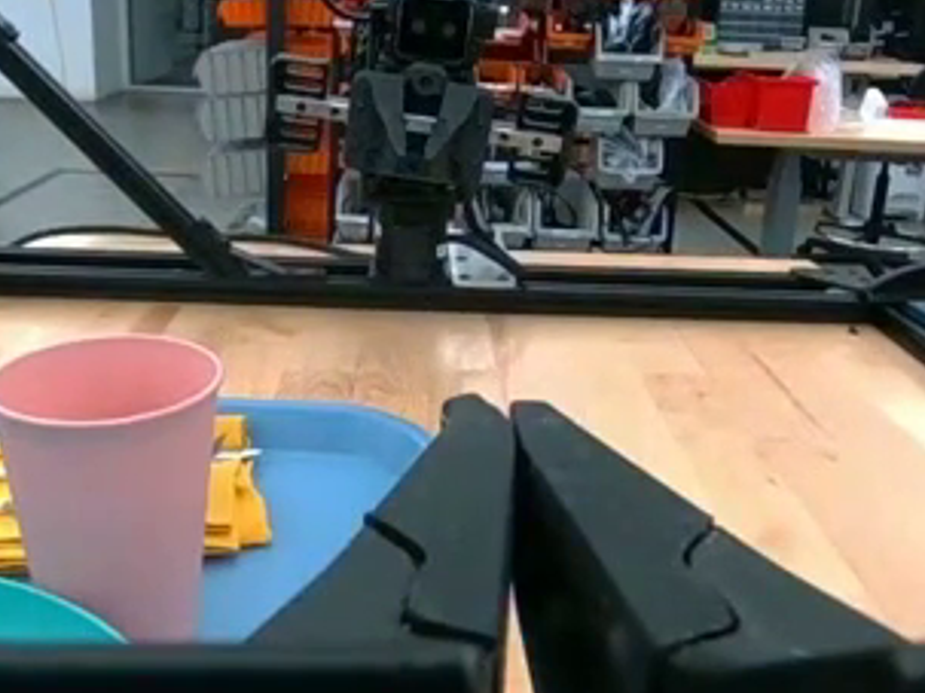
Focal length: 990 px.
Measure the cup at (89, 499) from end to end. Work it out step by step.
Physical size ≈ 10.3 cm
Edge pixels: (79, 603), (107, 336)
Size in the image = √((107 − 79)² + (603 − 336)²) = 268 px
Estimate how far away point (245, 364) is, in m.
0.669
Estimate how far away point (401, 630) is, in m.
0.059
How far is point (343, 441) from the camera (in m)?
0.544
